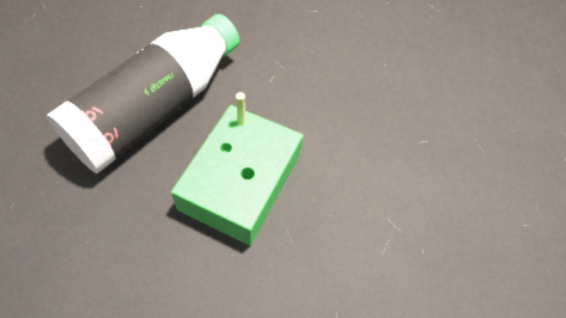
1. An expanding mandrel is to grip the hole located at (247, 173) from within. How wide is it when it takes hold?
0.009 meters
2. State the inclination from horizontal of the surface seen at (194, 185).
0 deg
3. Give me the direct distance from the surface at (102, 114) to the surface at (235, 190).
0.099 meters
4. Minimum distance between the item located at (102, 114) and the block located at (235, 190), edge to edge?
0.031 meters
